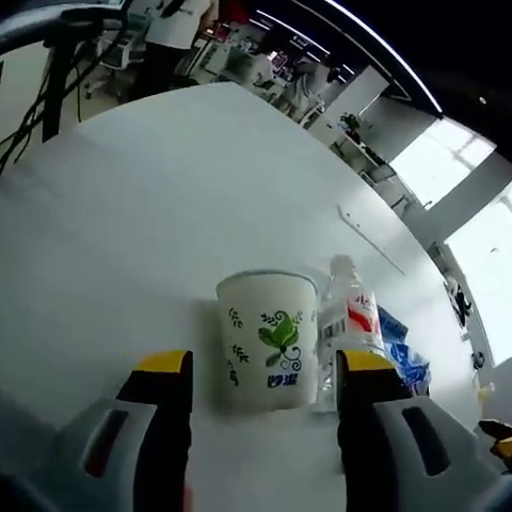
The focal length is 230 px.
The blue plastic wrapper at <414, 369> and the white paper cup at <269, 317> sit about 24 cm from each other.
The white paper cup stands 7 cm high.
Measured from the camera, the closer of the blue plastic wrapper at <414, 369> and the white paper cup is the white paper cup.
